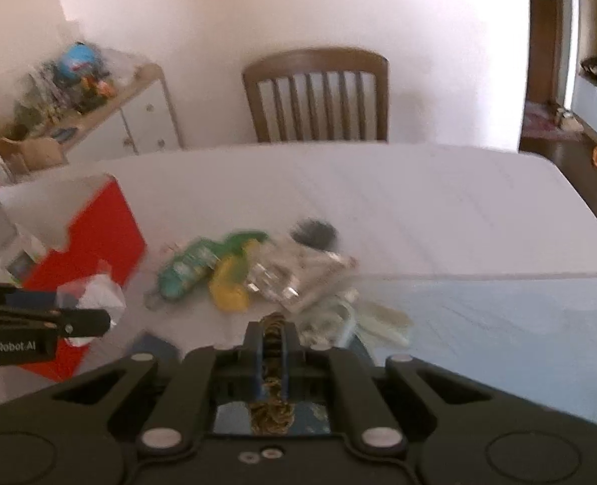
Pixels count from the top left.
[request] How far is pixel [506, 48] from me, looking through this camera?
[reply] 0.963 m.
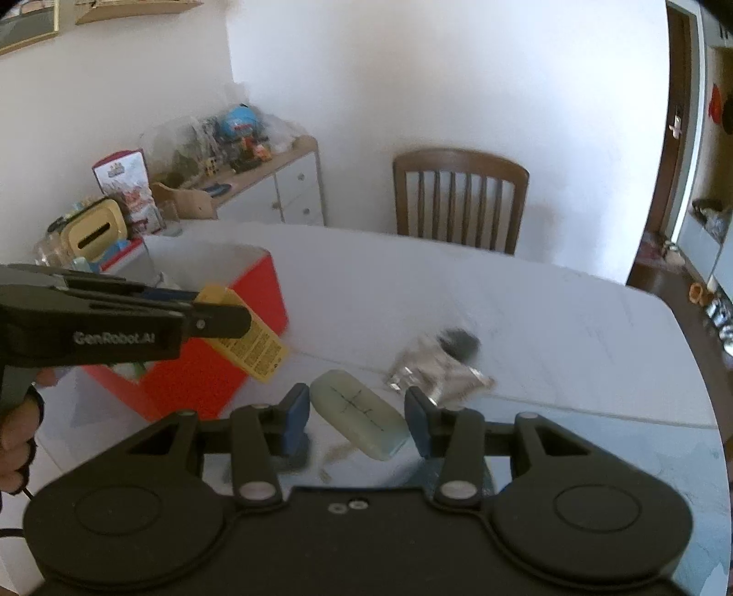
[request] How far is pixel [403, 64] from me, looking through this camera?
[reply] 0.883 m.
